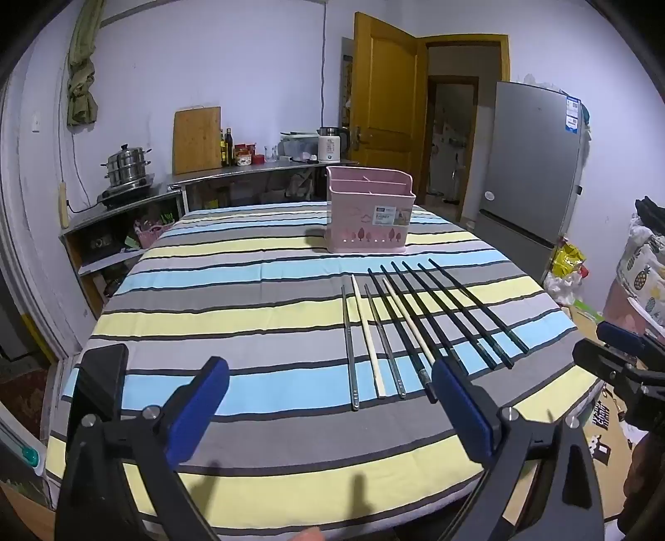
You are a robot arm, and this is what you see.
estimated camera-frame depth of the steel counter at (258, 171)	1.258 metres
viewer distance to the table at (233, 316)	0.295 metres
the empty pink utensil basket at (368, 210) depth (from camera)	0.408 metres
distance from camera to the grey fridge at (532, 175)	0.865 metres
